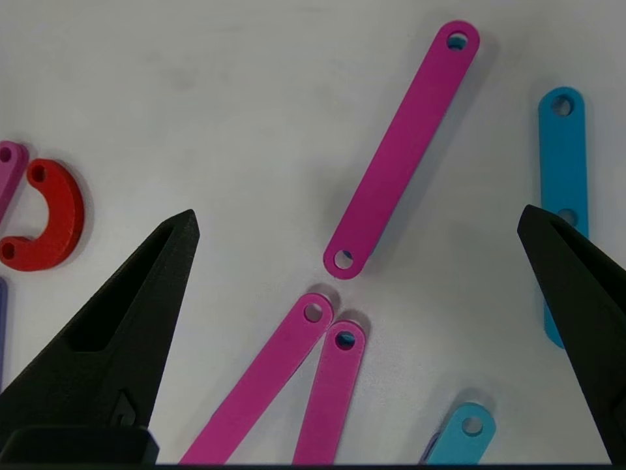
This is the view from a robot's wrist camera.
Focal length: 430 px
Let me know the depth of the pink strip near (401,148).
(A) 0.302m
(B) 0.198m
B
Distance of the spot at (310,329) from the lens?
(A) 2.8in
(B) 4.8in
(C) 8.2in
C
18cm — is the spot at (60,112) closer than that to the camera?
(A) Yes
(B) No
B
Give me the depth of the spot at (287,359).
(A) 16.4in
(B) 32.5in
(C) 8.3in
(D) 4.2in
C
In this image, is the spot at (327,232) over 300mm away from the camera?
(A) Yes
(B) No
B
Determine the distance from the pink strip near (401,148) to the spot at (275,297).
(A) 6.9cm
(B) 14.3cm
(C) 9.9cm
C
